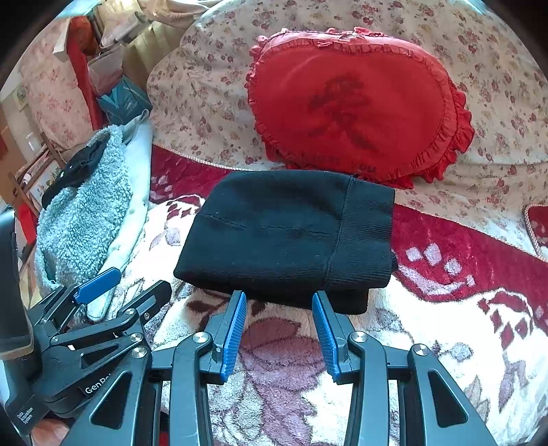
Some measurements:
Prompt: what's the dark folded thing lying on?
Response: a patterned bedspread

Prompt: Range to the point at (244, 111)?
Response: 44.6 centimeters

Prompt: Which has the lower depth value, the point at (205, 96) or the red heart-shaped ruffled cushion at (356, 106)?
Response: the red heart-shaped ruffled cushion

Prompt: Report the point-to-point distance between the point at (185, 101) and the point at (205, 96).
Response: 9.4 centimeters

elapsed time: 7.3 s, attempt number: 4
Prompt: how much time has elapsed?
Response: 7.3 s

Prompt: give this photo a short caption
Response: robot gripper reaching for folded dark fabric

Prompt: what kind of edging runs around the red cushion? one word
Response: ruffled

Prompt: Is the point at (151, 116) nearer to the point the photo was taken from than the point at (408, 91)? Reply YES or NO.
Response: NO

